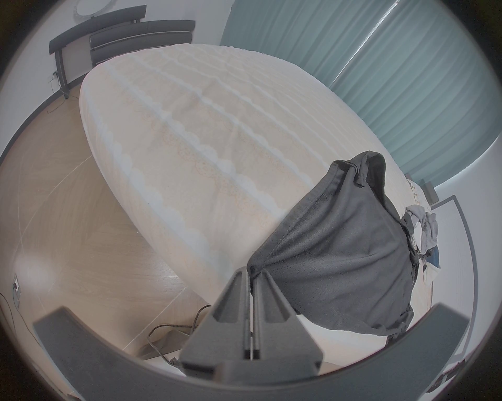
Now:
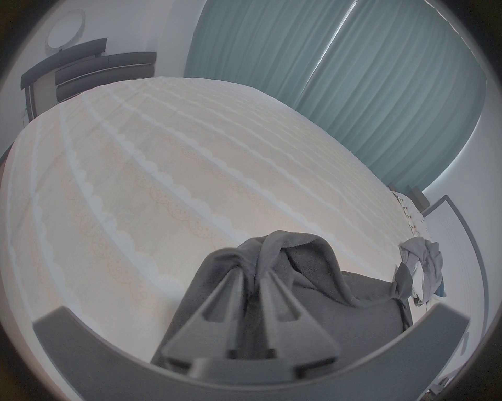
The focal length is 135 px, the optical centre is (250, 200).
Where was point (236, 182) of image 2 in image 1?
[322, 129]
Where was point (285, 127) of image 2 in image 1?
[331, 105]
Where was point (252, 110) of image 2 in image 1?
[308, 88]
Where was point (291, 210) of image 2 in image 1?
[346, 150]
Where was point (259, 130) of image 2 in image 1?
[320, 105]
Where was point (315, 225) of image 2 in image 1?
hidden
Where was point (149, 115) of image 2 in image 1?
[259, 78]
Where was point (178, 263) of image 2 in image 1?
[317, 149]
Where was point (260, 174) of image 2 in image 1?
[330, 129]
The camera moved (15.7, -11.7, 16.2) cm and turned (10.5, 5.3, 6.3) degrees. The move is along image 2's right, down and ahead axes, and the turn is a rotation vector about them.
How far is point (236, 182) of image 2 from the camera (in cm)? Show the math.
In image 1: (322, 129)
Lens distortion: too large to triangulate
Depth: about 18.1 cm
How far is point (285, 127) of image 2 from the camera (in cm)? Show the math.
In image 1: (331, 105)
Lens distortion: too large to triangulate
Depth: about 44.4 cm
